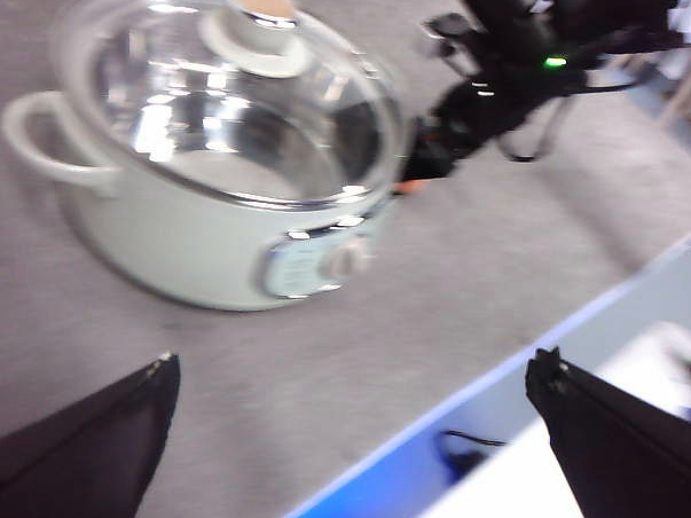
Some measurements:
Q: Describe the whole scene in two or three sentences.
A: A pale cooker with a clear lid, side handle and control knob sits on a grey surface. Next to it is a dark robotic-looking device with a small green light, and a blue and white area with a black cable lies at the lower right. The picture is blurry, and two dark gripper fingers reach in from the bottom corners.
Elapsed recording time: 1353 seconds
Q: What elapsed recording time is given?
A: The elapsed recording time is 1353 seconds.
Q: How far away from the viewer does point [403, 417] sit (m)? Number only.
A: 0.404
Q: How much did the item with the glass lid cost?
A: The photo doesn't show its price, so I can't tell.
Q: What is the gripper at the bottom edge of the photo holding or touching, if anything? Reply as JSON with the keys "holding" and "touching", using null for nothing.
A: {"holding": null, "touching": null}
